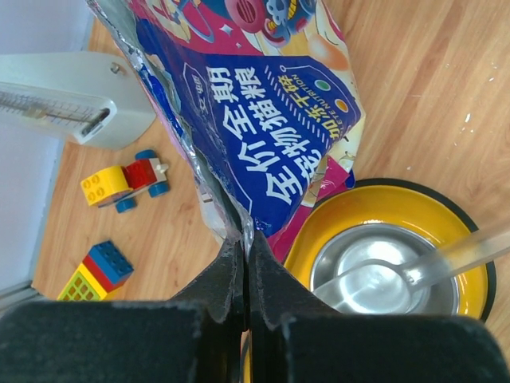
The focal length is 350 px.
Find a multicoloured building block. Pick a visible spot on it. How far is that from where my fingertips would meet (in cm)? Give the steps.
Where the fingertips would meet: pixel (247, 235), depth ≈ 14.9 cm
Multicoloured building block: pixel (102, 273), depth ≈ 50.3 cm
Forward = object depth - fingertip depth = 50.3 - 14.9 = 35.4 cm
Right of the fingertips ≈ -21.6 cm
Down from the fingertips ≈ 9.7 cm
Straight-line distance = sqrt(forward^2 + right^2 + down^2) = sqrt(35.4^2 + (-21.6)^2 + 9.7^2) = 42.6 cm
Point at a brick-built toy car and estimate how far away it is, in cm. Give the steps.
Location: (116, 183)
Edges: (88, 201), (167, 166)
Apparent span = sqrt((167 - 88)^2 + (201 - 166)^2) = 86 px
True span ≈ 10.6 cm
Distance from the camera = focal length * true span / apparent span = 350 * 10.6 / 86 = 43.1 cm
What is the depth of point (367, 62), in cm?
35.8
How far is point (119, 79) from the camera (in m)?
0.441
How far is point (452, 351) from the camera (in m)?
0.032
